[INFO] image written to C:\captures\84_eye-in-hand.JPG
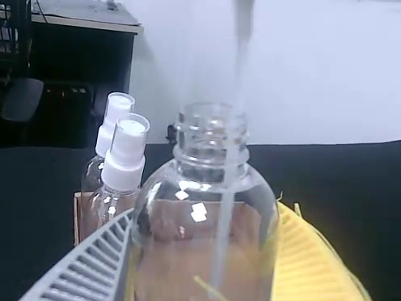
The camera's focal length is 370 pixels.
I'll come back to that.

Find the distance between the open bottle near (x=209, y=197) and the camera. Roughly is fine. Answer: 10 centimeters.
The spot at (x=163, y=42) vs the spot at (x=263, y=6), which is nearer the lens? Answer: The spot at (x=263, y=6).
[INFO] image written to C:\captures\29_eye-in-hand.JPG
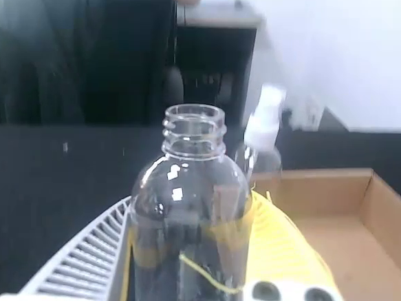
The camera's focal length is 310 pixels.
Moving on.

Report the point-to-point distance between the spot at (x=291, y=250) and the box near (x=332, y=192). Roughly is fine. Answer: 24 centimeters.
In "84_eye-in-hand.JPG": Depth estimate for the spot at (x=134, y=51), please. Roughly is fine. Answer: 189 centimeters.
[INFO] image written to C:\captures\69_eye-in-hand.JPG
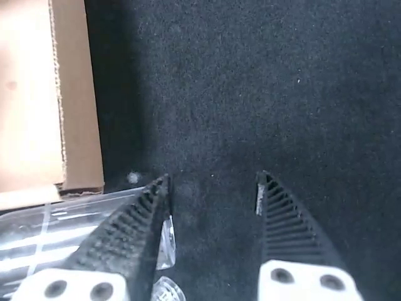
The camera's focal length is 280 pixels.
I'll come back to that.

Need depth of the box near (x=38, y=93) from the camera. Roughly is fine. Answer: 18 centimeters.
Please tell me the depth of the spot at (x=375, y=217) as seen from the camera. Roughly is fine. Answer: 16 centimeters.
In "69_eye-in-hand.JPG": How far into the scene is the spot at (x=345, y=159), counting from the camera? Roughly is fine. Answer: 17 centimeters.
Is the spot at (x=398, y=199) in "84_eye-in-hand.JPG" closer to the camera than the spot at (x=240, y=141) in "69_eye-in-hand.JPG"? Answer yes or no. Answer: No.
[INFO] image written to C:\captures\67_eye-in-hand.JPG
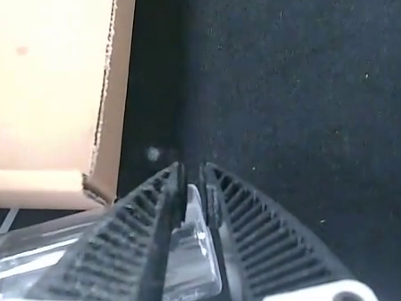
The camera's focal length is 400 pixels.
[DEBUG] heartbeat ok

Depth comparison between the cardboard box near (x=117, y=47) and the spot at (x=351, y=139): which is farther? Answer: The spot at (x=351, y=139).
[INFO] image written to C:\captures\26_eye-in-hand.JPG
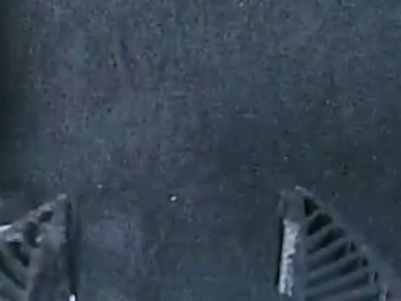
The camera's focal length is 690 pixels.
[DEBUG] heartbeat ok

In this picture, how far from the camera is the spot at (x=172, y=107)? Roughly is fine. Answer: 17 centimeters.
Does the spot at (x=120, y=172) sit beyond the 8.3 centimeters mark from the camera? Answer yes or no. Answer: Yes.
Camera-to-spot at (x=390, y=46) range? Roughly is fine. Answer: 18 centimeters.
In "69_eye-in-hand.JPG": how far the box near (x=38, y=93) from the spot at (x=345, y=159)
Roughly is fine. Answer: 19 centimeters.
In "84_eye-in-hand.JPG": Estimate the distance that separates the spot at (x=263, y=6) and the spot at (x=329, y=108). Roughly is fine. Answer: 46 centimeters.
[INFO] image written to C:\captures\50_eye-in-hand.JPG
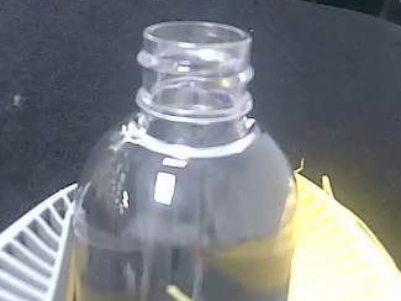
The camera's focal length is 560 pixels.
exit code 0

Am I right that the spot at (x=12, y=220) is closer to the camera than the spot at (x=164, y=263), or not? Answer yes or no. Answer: No.
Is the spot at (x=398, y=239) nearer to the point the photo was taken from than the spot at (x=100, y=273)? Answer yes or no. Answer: No.
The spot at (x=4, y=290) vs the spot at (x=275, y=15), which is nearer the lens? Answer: The spot at (x=4, y=290).
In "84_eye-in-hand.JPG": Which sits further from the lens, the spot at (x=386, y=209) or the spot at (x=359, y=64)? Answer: The spot at (x=359, y=64).
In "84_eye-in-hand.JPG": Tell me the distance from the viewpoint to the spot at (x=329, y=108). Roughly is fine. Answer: 102 centimeters.
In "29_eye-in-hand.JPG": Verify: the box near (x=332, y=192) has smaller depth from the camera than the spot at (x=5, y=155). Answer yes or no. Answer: Yes.
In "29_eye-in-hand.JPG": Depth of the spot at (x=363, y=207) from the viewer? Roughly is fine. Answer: 32 centimeters.
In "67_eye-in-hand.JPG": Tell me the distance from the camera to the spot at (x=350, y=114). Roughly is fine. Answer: 20 centimeters.
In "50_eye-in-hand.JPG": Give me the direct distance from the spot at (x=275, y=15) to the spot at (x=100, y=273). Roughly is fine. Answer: 35 centimeters.
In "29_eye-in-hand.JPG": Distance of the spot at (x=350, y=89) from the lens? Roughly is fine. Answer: 139 centimeters.
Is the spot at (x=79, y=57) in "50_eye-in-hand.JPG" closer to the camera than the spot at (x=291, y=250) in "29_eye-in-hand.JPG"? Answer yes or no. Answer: No.
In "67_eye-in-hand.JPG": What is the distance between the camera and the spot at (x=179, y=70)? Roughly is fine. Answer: 20 centimeters.
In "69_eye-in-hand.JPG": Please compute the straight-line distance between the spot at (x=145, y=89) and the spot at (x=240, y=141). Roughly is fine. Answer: 7 centimeters.
